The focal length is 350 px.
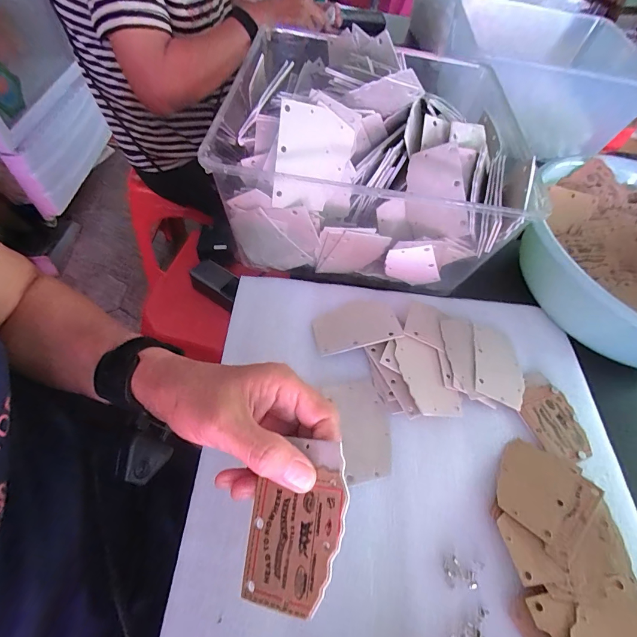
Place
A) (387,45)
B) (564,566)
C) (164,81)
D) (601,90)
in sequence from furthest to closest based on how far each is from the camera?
(164,81) → (601,90) → (387,45) → (564,566)

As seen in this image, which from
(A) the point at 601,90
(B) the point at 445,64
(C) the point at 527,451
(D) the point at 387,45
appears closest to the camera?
(C) the point at 527,451

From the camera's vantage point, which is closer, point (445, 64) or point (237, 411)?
point (237, 411)

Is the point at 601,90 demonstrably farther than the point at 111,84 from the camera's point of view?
No

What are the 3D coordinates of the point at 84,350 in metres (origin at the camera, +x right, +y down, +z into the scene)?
(-0.182, 0.025, 0.272)

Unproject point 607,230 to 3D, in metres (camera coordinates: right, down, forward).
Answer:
(0.368, -0.112, 0.444)

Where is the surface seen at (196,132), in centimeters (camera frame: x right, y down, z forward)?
(-26.7, -40.7, 76.4)

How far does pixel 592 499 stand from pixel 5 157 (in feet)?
5.150

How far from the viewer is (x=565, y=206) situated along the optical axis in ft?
1.420

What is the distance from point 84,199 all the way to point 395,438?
166.1 cm

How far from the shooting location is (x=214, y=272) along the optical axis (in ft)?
2.254

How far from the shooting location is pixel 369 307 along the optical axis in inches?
14.93

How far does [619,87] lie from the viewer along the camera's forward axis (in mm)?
496

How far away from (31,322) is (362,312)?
295mm

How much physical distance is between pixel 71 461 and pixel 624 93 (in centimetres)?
80.7

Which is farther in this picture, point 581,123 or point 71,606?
point 581,123

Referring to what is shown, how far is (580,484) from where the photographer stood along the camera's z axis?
11.58 inches

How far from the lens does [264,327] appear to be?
1.370 feet

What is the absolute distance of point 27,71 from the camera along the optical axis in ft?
4.155

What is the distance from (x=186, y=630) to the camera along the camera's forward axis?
0.756 ft

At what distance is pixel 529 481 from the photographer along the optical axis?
295mm

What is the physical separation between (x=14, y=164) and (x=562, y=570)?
5.187 ft

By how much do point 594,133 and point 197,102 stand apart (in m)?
0.759
